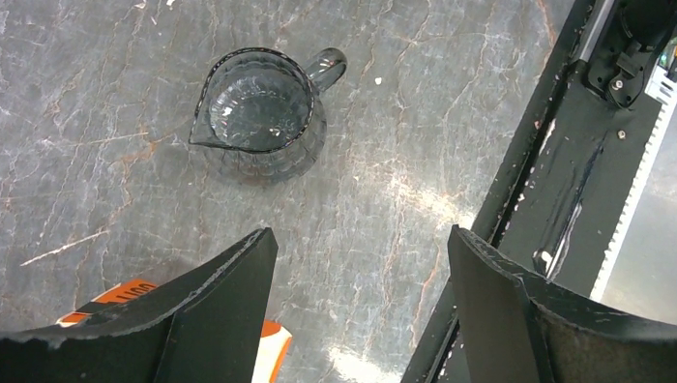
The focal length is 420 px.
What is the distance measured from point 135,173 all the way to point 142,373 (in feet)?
1.12

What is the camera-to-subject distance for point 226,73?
323mm

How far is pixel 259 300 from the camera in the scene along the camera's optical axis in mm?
129

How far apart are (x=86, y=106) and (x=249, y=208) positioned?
6.41 inches

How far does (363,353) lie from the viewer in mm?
384

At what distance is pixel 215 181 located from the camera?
1.243ft

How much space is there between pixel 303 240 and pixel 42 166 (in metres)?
0.23

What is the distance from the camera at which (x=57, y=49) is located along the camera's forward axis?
0.37 m

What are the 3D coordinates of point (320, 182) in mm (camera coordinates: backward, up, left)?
(-391, 9, 16)

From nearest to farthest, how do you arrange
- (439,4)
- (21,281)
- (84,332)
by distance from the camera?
(84,332) → (21,281) → (439,4)

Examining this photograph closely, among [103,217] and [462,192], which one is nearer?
[103,217]

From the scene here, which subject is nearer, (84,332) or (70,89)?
(84,332)

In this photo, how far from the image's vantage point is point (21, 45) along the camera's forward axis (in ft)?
1.21

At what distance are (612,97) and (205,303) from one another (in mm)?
487

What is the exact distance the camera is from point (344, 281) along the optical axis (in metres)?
0.39

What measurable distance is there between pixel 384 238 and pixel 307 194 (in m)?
0.08

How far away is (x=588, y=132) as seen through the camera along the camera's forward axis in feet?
1.42

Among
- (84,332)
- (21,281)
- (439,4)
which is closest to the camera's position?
(84,332)

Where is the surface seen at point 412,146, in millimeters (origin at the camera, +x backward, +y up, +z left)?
(-406, 44, -73)

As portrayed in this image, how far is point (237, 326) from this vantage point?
0.353 feet

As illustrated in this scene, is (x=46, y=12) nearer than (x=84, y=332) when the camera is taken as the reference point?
No

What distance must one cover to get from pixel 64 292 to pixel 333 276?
0.728 feet

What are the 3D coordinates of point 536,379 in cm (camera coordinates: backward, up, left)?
(-7.3, -3.4, -3.6)
